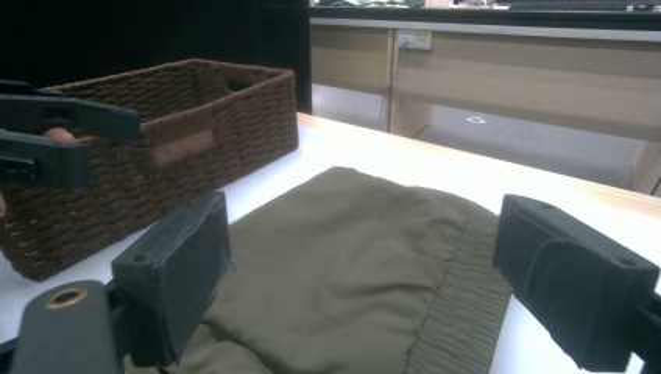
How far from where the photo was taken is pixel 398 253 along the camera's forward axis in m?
0.312

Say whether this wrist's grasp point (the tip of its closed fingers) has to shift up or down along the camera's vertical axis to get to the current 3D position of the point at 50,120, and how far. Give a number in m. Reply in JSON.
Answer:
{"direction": "up", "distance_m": 0.051}

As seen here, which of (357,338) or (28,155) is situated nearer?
(28,155)

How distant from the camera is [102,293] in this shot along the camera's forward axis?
60 millimetres

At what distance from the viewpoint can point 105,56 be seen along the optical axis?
3.624 ft

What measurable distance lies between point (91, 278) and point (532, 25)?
1.569 meters

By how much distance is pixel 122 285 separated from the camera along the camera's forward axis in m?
0.063

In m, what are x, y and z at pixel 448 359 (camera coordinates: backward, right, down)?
(-0.215, 0.075, 0.110)

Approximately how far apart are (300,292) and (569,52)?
1.529m

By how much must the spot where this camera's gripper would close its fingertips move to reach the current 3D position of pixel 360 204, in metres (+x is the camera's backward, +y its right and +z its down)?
(-0.266, 0.026, 0.014)

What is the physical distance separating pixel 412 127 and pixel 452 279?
2006 mm

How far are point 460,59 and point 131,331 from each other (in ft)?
5.685

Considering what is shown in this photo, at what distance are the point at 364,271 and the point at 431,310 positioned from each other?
0.206 ft

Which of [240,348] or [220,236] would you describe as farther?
[240,348]

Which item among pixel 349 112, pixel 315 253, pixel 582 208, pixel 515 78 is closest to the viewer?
pixel 315 253

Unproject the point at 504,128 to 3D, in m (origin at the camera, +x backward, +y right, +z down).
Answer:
(-2.275, 1.175, -0.394)

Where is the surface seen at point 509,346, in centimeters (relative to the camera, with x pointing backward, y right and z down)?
(-24.9, 13.2, 11.8)

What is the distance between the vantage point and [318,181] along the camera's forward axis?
424mm

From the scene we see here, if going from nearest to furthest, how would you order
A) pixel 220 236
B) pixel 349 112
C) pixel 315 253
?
pixel 220 236, pixel 315 253, pixel 349 112

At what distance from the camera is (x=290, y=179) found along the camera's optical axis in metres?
0.475

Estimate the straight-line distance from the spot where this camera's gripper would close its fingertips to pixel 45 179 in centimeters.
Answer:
15.9

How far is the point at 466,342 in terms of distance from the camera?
227 millimetres

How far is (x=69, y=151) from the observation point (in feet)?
0.541

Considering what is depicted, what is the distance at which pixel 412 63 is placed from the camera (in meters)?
1.696

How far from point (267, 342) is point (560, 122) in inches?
64.94

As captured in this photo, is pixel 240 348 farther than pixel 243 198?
No

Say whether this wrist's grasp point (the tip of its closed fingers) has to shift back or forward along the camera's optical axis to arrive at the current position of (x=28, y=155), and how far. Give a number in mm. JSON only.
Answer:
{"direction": "forward", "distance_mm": 49}
